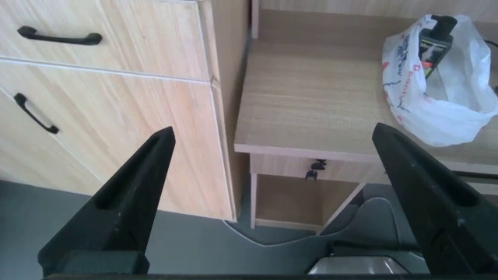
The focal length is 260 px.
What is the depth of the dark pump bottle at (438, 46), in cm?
48.5
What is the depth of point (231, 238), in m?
1.101
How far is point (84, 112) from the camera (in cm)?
55.3
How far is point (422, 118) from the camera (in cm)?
45.5
